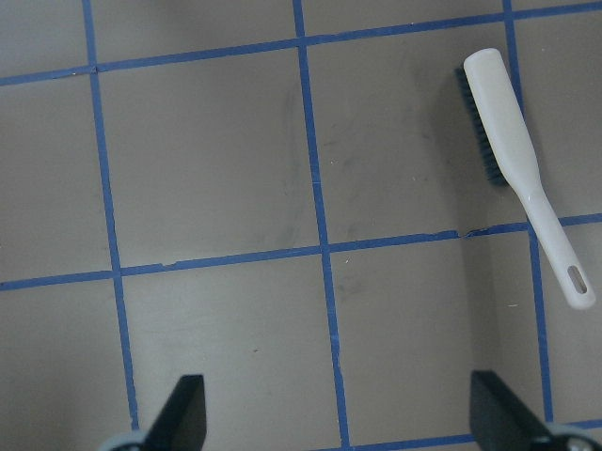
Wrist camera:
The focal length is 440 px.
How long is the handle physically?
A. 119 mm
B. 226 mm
A. 119 mm
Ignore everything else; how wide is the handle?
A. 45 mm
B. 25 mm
B. 25 mm
